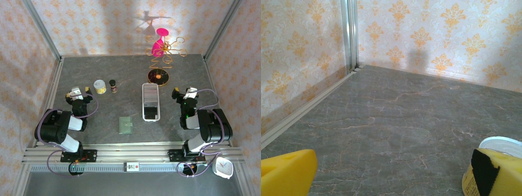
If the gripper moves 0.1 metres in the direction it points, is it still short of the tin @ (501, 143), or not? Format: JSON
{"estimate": false}

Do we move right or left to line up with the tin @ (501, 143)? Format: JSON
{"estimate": "right"}

